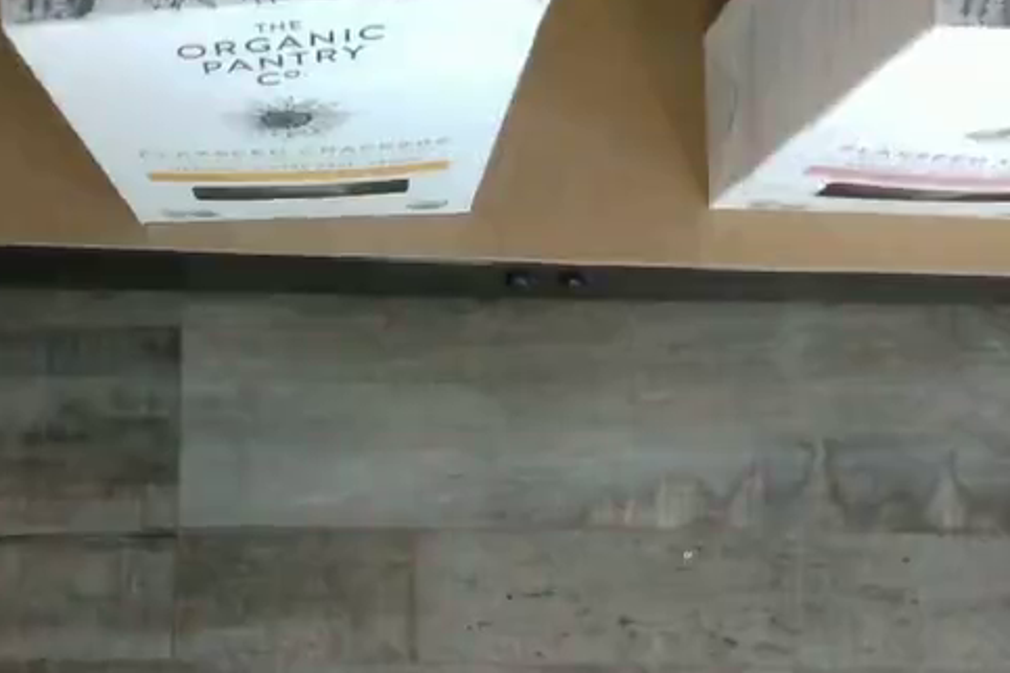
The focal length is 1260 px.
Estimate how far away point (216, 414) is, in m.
0.52
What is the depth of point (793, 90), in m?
0.37
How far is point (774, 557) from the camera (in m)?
0.51
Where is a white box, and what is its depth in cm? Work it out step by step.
Position in the image: (287, 40)
Opposite edges: (13, 42), (532, 42)
Size in the image = 532 − 13 = 519 px
Real size ≈ 12.0 cm
Distance = focal length × real size ÷ size in the image = 1260 × 12.0 ÷ 519 = 29.1 cm
